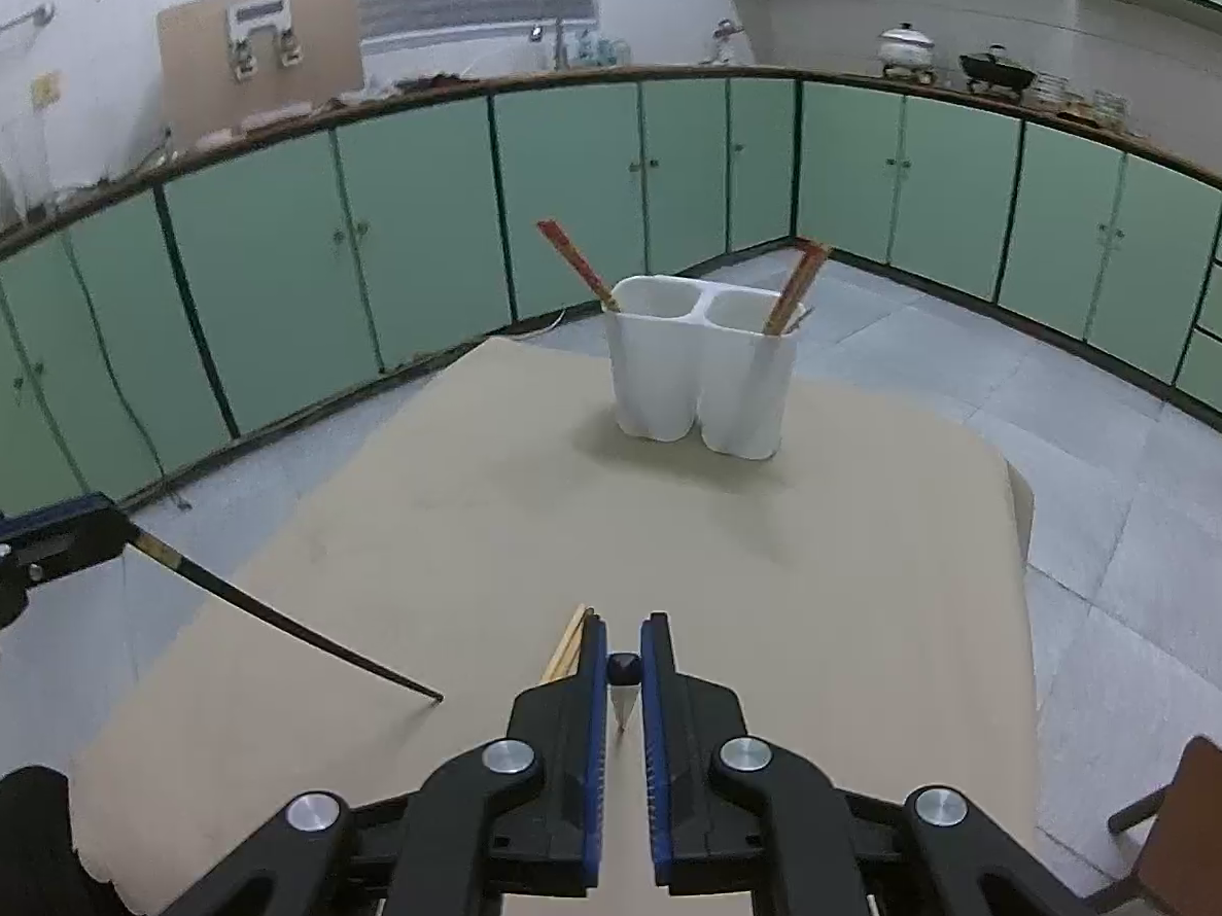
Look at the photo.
How much is the width of the white two-compartment holder at 693,352? Answer in a sentence.
Answer: Width-wise, the white two-compartment holder at 693,352 comes in at 14.3 centimeters.
Straight-line distance, the white two-compartment holder at 693,352 to the tan table cover at 841,579? Answer in a sentence.
Answer: The actual distance between the white two-compartment holder at 693,352 and the tan table cover at 841,579 is close to 20.1 centimeters.
